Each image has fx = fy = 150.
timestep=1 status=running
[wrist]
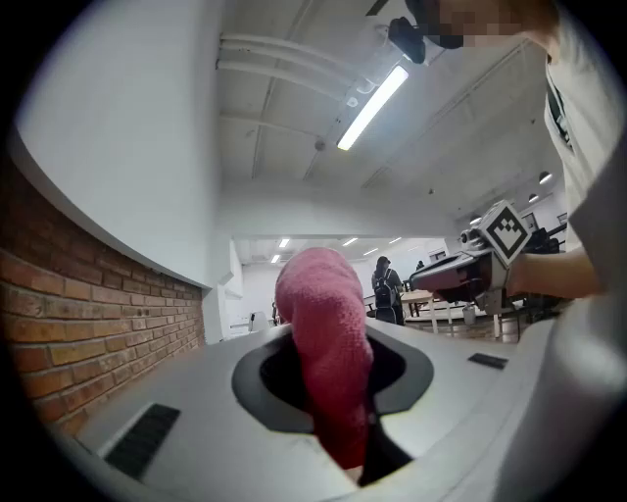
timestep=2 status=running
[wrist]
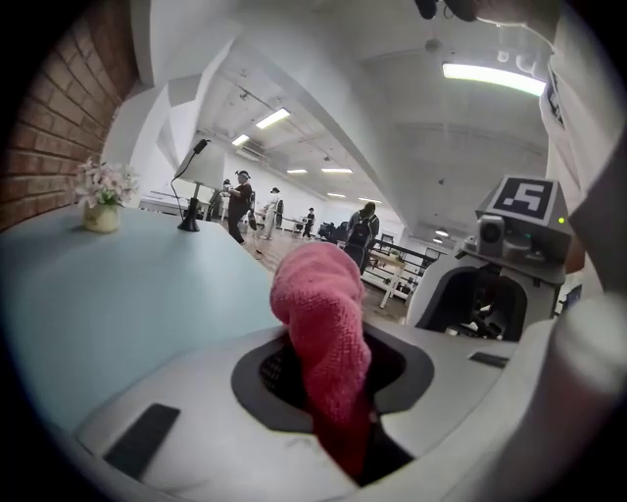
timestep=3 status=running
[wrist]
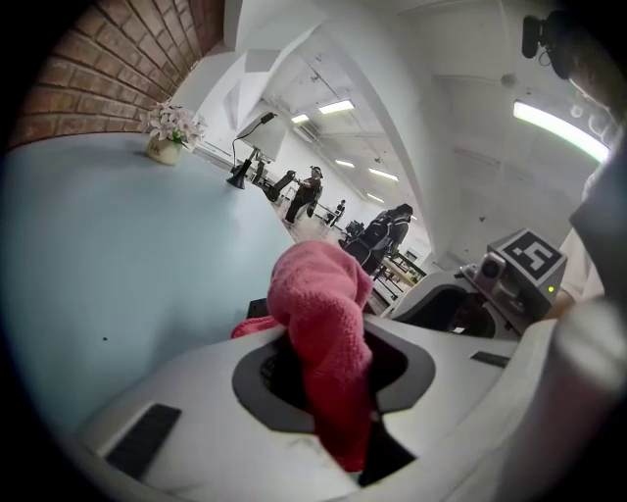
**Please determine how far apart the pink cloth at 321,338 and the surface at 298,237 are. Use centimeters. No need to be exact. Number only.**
315

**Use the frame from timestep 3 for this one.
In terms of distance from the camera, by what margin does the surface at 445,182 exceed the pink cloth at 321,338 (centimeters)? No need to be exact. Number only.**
230

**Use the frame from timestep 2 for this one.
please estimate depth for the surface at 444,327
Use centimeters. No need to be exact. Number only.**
10

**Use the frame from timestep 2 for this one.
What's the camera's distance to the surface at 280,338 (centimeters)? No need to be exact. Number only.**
7

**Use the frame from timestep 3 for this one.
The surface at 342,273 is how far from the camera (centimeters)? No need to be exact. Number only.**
10

